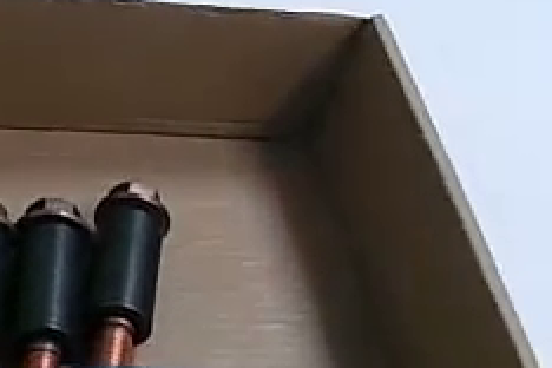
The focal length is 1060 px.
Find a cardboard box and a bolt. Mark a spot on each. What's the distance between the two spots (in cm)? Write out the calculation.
Cardboard box: pixel (333, 303), depth ≈ 29.5 cm
Bolt: pixel (128, 215), depth ≈ 27.7 cm
Gap in the image plane ≈ 6.1 cm
Depth gap = 29.5 − 27.7 = 1.8 cm
Distance = √(gap in the image plane² + depth gap²) = √(6.1² + 1.8²) = 6.4 cm
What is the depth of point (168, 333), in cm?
27.9
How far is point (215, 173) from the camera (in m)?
0.319
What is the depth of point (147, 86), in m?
0.307
